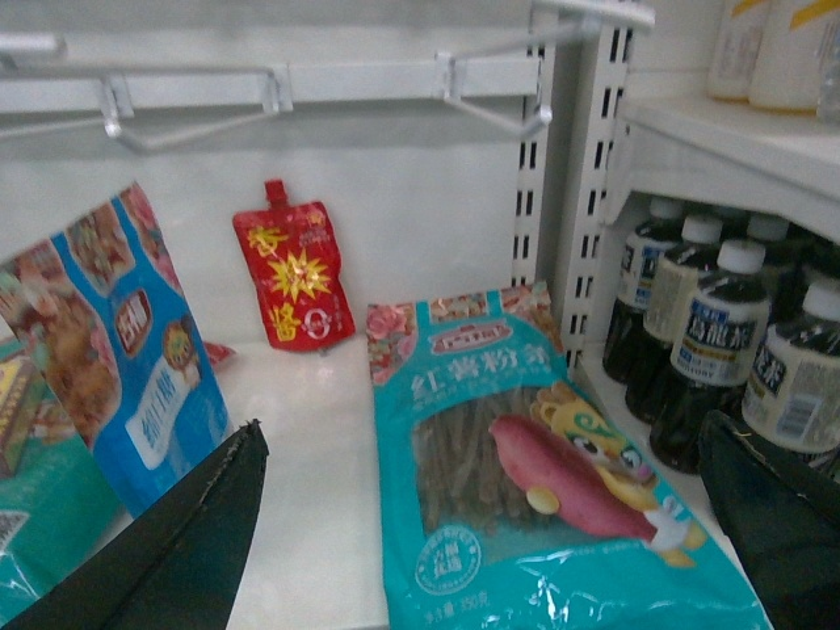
Q: Jaw opening for the red sauce pouch at pixel (286, 242), in inches? Number only.
A: 3.6
Q: what depth is the teal snack bag at pixel (529, 519) at
[inches] Number only.
A: 12.7
Q: Quick question, how long is the red sauce pouch at pixel (286, 242), in inches? Number only.
A: 6.8
